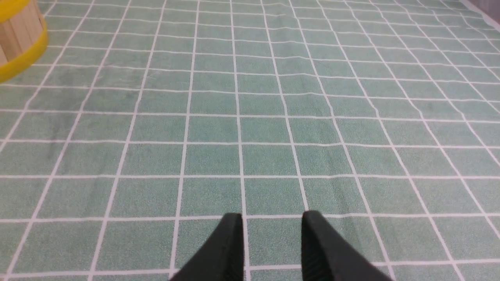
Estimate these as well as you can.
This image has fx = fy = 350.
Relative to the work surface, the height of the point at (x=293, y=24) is 0 centimetres.
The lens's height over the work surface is 22 centimetres.
